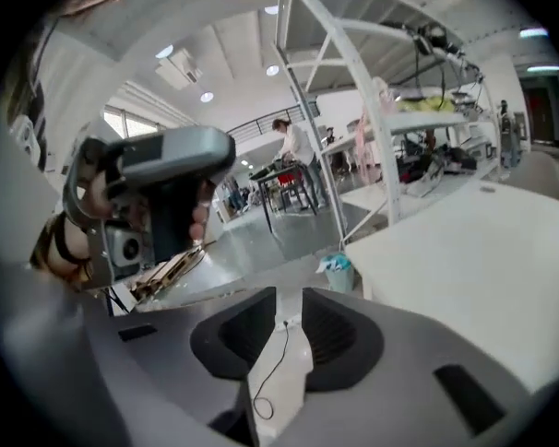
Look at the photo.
The straight-line distance between the teal bin at <338, 270> and the spot at <208, 167> is ninety-four centimetres.
Looking through the camera, the teal bin at <338, 270> is about eighty-five centimetres away.
The camera is separated from the spot at <323, 131> by five hundred sixty-five centimetres.
The segment joining the spot at <235, 111> and the spot at <323, 131> has a length of four hundred eighteen centimetres.
In the real scene, the spot at <405, 152> and the spot at <205, 129> are separated by four hundred three centimetres, point to point.
In this image, the depth of the spot at <235, 111> is roughly five hundred eleven centimetres.
Of the pair the spot at <387, 175> and the spot at <405, 152>, the one farther out is the spot at <405, 152>.
